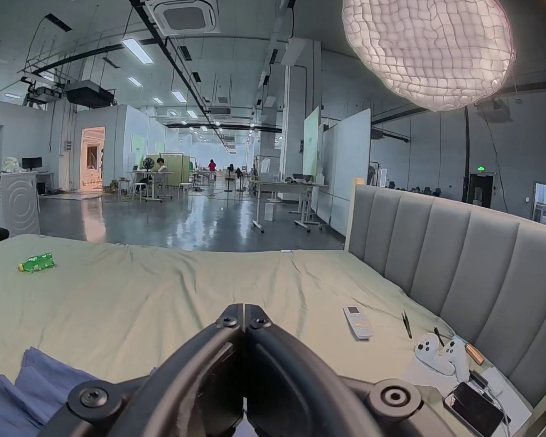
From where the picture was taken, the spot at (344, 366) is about 39 centimetres away.
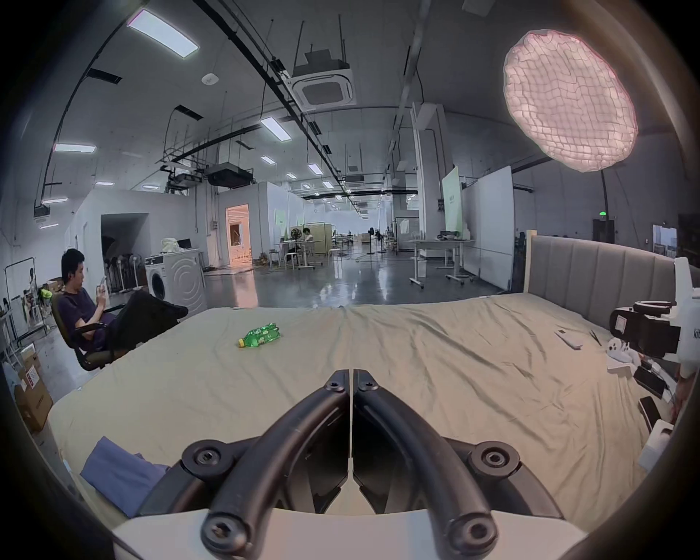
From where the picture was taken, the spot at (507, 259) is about 233 centimetres away.
